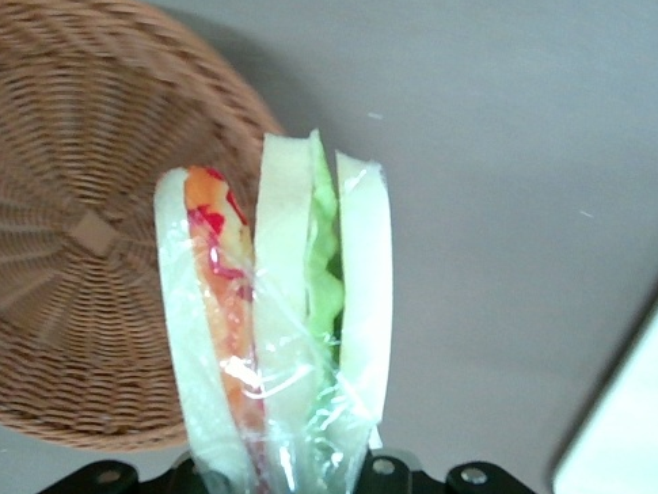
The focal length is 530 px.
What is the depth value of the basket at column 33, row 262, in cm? 35.8 cm.
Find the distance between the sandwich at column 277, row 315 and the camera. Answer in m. 0.109 m.
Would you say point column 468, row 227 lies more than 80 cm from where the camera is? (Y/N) N.
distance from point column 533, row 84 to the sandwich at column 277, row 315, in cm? 26.3 cm.
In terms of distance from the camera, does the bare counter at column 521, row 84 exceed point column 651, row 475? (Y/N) N.
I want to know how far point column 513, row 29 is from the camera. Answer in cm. 29.8 cm.
